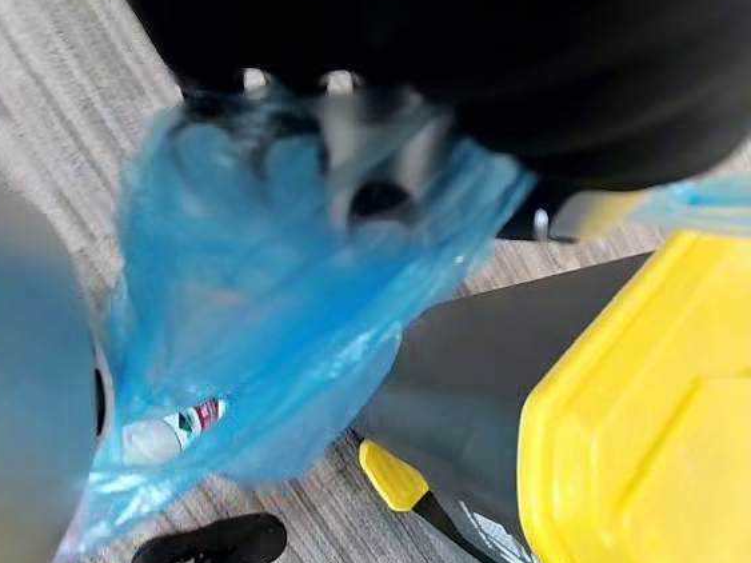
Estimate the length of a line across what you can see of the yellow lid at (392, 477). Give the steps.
Physical span: about 11.6 cm
Edge pixels: (360, 445), (416, 502)
Apparent span = sqrt((416 - 360)^2 + (502 - 445)^2) = 80 px
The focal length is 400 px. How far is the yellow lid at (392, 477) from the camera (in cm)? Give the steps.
Distance = focal length * physical span / apparent span = 400 * 11.6 / 80 = 58.0 cm
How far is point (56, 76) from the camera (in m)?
0.527
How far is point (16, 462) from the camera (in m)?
0.052
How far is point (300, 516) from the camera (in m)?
0.586
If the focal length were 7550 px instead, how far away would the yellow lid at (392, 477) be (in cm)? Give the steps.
Distance = focal length * physical span / apparent span = 7550 * 11.6 / 80 = 1094.8 cm
